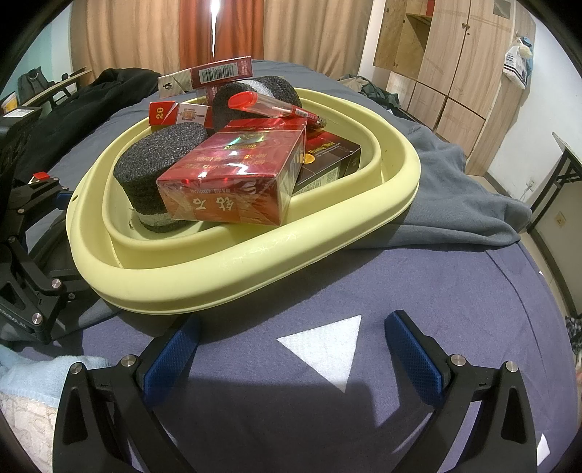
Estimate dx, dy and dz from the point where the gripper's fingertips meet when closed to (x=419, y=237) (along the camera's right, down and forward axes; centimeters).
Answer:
(9.0, -4.4, 2.0)

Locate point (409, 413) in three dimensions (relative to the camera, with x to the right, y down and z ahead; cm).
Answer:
(6.2, 8.9, 8.6)

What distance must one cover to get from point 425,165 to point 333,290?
0.17m

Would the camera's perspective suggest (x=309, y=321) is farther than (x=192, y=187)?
Yes

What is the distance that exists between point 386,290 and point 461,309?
63 mm

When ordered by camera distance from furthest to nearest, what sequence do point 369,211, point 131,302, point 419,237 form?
point 419,237, point 369,211, point 131,302

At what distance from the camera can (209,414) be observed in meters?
0.08

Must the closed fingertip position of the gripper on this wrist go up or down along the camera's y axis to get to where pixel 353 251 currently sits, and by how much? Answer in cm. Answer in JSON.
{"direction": "up", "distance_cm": 3.4}

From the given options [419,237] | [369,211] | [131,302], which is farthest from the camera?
[419,237]

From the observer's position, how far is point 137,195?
0.11 metres

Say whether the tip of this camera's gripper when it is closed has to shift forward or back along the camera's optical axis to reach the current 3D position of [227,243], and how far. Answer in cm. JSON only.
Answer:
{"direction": "back", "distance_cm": 2.9}

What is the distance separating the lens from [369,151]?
0.15m

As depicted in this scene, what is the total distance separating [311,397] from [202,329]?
0.07 metres

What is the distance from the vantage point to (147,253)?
92mm

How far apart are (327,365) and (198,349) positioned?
0.221 ft

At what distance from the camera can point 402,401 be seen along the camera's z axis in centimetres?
9.1

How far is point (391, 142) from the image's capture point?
0.491 ft

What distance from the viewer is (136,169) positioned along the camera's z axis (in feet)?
0.33

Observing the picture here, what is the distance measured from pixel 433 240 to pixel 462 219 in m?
0.04

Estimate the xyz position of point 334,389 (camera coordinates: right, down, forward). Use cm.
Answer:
(2.0, 7.1, 9.6)

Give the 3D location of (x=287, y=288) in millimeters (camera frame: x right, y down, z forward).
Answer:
(-4, 23, 129)

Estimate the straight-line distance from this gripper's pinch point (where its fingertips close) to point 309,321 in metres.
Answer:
0.01

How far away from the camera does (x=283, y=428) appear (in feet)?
0.27

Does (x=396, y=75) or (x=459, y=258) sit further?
(x=396, y=75)

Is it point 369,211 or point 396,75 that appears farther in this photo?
point 396,75

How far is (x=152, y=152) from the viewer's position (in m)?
0.11

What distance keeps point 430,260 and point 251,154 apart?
0.465 feet
